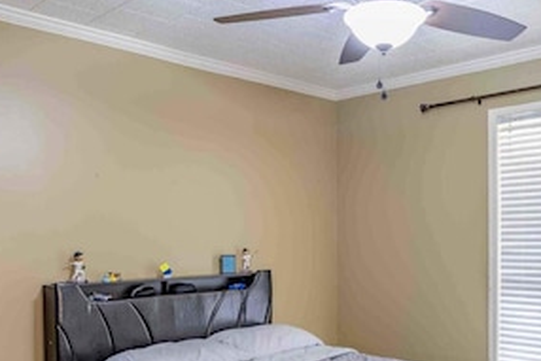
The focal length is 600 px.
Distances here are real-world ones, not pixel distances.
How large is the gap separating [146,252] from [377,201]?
6.53 feet

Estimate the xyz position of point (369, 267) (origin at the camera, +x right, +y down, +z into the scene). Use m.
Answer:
(0.82, 0.73, 4.91)

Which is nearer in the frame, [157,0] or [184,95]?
[157,0]

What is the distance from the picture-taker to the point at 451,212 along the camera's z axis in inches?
175

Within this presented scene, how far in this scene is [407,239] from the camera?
4665mm

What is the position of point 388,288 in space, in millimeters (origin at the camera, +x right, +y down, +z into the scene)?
(950, 874, 4748)

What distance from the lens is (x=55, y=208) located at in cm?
350

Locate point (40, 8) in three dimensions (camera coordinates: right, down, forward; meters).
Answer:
(-1.24, -0.91, 3.38)

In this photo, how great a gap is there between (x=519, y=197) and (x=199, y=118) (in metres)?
2.26

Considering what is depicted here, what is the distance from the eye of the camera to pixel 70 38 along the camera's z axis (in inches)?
144

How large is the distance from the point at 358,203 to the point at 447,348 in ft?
4.57

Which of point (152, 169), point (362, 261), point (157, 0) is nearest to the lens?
point (157, 0)

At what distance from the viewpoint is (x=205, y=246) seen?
421cm

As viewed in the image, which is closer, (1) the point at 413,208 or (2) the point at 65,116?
(2) the point at 65,116

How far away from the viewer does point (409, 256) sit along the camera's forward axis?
4638mm

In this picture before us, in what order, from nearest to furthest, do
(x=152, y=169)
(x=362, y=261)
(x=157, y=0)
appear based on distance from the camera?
(x=157, y=0)
(x=152, y=169)
(x=362, y=261)

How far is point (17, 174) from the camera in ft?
11.0

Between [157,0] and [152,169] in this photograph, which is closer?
[157,0]

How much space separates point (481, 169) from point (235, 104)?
1.83 m

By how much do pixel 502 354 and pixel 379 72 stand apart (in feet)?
7.40

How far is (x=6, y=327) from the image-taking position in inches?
128

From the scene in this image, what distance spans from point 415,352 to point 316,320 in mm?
863

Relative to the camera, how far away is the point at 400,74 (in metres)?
4.73
